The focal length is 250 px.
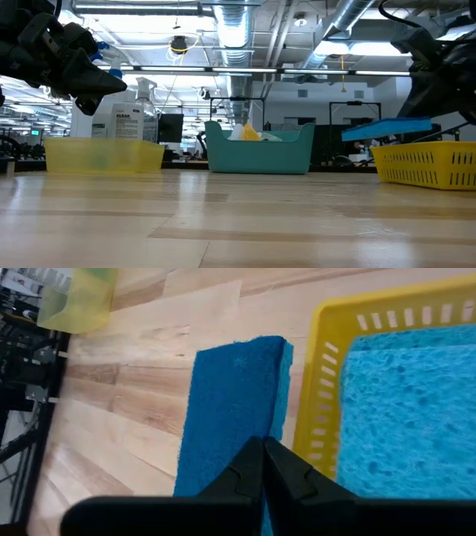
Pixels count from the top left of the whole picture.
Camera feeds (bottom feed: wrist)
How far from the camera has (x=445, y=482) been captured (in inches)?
3.67

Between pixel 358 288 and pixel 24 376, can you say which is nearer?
pixel 358 288

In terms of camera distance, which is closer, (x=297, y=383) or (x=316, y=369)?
(x=316, y=369)

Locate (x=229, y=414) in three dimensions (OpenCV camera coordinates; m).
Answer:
(-0.004, 0.006, 0.120)

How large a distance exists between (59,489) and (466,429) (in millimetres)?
612

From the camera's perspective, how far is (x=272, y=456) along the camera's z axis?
0.08 metres

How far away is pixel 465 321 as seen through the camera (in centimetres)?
11.4

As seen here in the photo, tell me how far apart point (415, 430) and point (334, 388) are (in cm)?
4.9

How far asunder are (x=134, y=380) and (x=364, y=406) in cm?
33.0

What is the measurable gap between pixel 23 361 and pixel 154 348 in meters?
0.40

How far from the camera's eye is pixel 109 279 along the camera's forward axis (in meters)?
0.46

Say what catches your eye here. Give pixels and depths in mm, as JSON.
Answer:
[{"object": "light-blue sponge", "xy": [408, 411], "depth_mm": 104}]

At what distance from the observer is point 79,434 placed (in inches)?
18.38

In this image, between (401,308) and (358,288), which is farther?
(358,288)

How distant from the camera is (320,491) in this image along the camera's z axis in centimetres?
6.1

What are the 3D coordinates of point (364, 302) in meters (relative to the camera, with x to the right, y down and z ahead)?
(0.063, -0.050, 0.122)

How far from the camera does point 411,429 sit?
0.335ft

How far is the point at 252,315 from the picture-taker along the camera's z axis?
24.8cm
